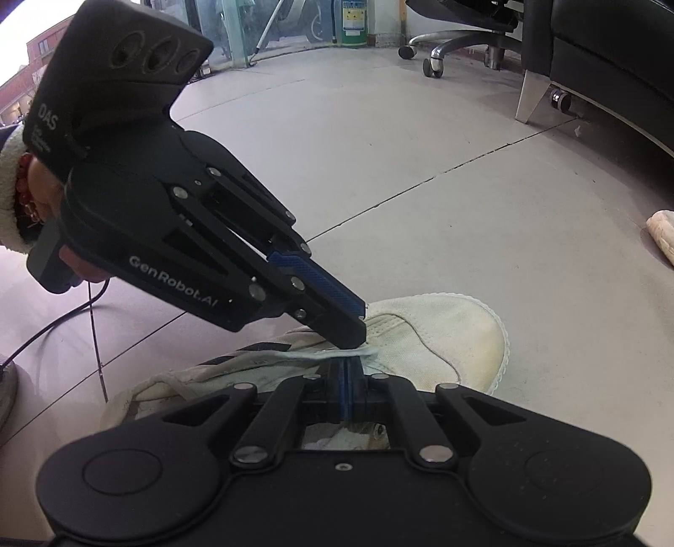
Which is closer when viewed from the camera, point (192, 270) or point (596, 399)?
point (192, 270)

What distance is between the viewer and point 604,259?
0.804ft

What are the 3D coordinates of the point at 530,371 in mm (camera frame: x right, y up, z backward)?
(127, -54, -179)

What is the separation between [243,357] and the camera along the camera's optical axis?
0.144m

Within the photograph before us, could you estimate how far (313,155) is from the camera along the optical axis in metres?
0.379

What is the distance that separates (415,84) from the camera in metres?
0.649

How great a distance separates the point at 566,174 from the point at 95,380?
0.607m

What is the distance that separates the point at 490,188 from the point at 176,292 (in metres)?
0.343

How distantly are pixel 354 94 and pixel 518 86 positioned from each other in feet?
2.084

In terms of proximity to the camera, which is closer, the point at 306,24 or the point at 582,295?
the point at 582,295

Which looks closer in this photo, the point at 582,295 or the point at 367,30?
the point at 582,295

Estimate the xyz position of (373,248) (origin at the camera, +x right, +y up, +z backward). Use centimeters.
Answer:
(2.5, 3.5, -25.9)

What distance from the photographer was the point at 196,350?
0.200 metres

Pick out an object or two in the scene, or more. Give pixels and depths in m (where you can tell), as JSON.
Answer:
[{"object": "white lace", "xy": [337, 354]}, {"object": "sofa leg", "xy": [533, 98], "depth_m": 0.447}]

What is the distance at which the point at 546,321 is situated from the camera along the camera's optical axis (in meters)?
0.204

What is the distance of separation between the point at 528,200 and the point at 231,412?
36.5 cm

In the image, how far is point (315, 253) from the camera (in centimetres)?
25.8

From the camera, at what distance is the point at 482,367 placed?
151mm
